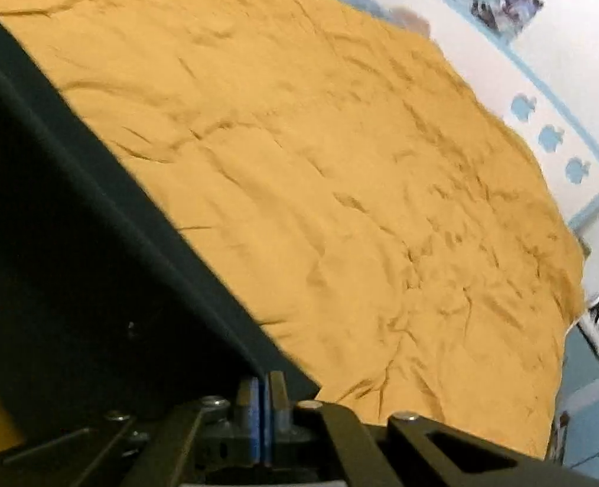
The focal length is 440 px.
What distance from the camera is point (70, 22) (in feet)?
1.739

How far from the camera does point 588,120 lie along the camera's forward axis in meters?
1.512

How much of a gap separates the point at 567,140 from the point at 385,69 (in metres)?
0.878

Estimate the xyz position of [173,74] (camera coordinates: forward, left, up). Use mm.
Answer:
(587, 177, 246)

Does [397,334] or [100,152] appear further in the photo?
[397,334]

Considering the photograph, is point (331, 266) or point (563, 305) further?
point (563, 305)

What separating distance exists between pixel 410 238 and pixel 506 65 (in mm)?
1385

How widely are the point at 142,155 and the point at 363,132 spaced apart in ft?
1.878

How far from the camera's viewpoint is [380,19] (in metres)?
1.411

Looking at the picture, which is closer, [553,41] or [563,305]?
[563,305]

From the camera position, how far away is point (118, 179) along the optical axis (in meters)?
0.386

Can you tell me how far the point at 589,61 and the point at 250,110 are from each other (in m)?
1.619

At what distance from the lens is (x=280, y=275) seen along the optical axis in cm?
44.1

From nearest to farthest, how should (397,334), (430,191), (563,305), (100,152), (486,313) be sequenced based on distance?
(100,152) → (397,334) → (486,313) → (430,191) → (563,305)

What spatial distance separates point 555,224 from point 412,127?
0.567m

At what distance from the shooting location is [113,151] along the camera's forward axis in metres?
0.416

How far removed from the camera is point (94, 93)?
1.507 feet

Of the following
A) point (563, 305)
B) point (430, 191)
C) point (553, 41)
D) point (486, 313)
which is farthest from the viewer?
point (553, 41)

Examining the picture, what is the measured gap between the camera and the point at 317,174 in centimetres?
63.6

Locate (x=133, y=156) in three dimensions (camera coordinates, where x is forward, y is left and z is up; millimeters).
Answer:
(434, 172, 93)

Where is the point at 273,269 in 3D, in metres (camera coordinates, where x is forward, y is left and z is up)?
(0.440, 0.026, -0.026)

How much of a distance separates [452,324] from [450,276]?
113 millimetres

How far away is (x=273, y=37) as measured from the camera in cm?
100.6
